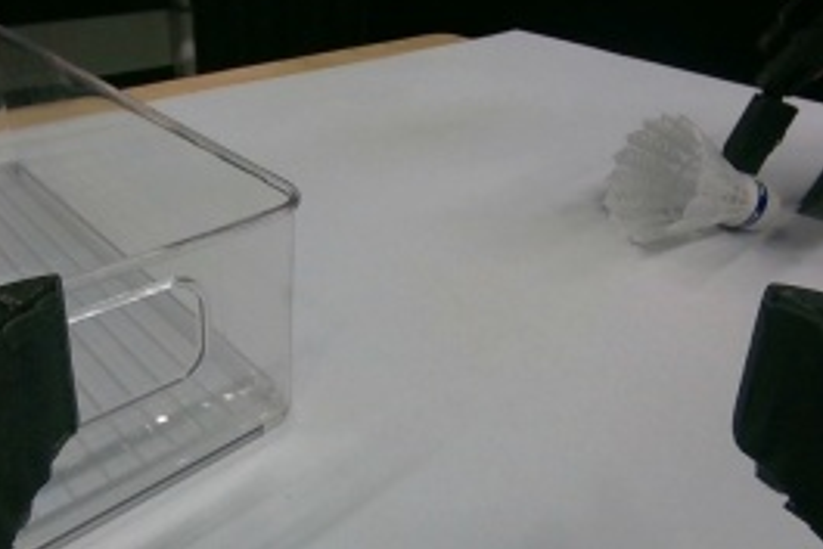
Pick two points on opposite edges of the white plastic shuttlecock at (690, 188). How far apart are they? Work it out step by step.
Actual size ≈ 5.3 cm
Edges: (644, 242), (719, 156)
Size in the image = sqrt((719 - 644)^2 + (242 - 156)^2) = 114 px
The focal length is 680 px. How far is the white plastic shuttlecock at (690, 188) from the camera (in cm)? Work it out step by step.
Distance from the camera = focal length * actual size / size in the image = 680 * 5.3 / 114 = 31.6 cm
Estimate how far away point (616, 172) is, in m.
0.340
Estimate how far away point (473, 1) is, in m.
1.353
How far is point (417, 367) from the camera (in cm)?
24.3
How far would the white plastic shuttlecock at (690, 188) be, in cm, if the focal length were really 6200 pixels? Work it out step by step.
Distance from the camera = focal length * actual size / size in the image = 6200 * 5.3 / 114 = 288.2 cm
